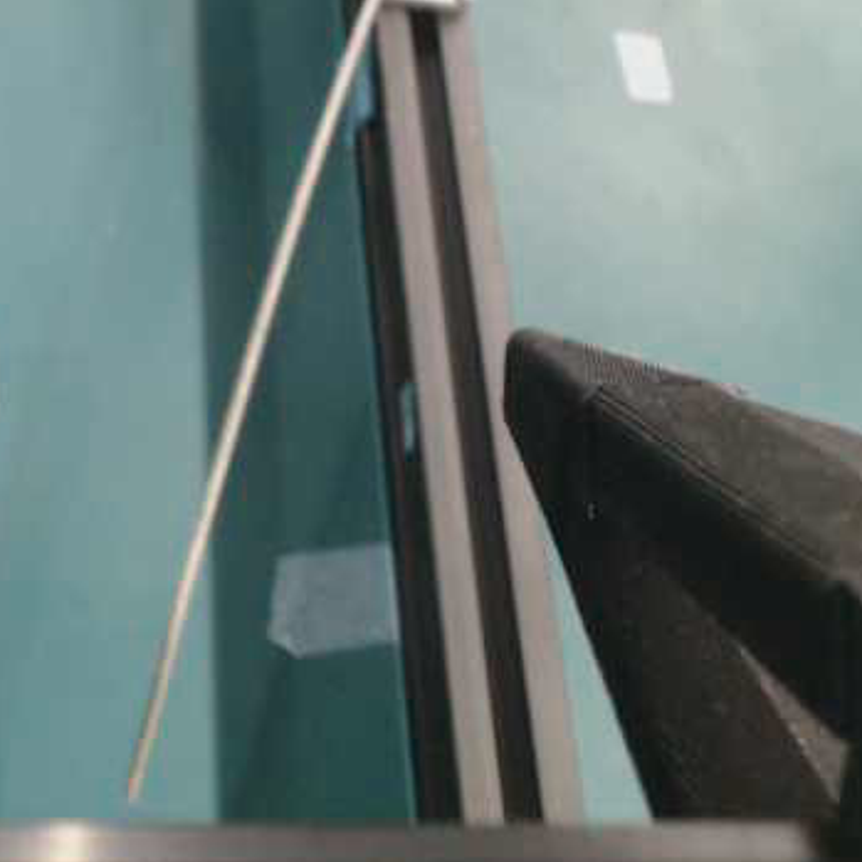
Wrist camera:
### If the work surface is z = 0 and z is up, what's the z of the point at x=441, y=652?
0.034 m.

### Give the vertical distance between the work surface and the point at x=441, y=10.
0.037 m.

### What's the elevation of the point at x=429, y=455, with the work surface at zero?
0.037 m.

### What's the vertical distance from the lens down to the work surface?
0.256 m.

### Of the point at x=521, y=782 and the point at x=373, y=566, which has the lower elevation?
The point at x=373, y=566.

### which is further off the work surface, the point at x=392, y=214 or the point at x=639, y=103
The point at x=392, y=214.

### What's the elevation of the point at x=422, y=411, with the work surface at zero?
0.037 m.

